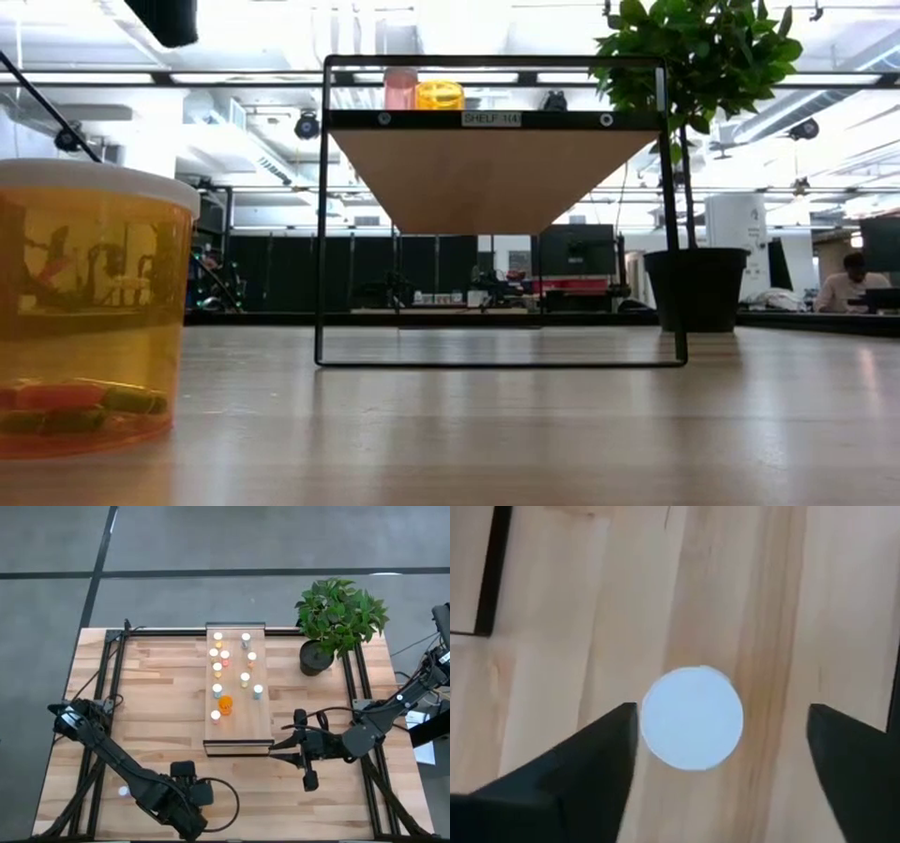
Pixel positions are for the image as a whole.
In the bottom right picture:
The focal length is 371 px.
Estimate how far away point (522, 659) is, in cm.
22.7
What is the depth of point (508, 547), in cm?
22.7
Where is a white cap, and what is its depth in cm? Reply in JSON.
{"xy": [691, 717], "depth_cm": 16.2}
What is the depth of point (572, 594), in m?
0.227
